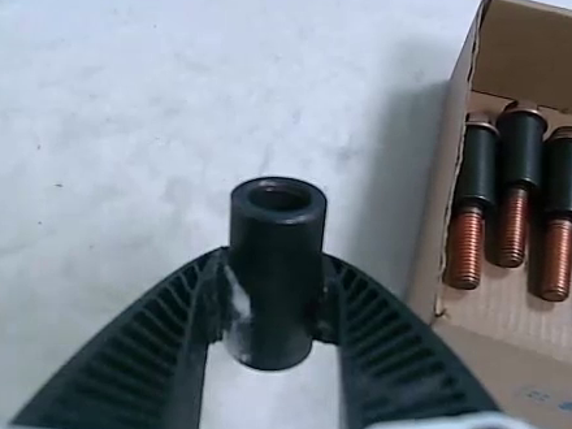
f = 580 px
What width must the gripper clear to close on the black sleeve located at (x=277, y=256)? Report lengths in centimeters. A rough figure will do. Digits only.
2

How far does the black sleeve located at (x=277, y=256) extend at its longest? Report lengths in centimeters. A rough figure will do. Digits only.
4

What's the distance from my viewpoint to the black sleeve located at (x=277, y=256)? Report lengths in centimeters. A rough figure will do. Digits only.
12

